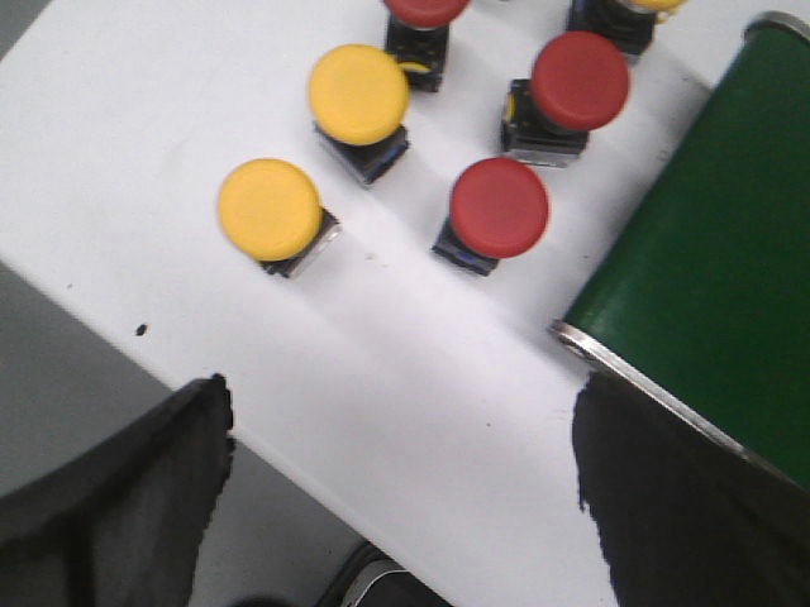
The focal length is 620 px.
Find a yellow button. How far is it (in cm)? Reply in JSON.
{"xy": [358, 85], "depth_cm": 23.3}
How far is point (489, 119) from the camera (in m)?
0.31
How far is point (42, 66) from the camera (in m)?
0.30
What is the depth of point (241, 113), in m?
0.31
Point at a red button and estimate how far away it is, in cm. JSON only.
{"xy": [499, 199], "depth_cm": 23.2}
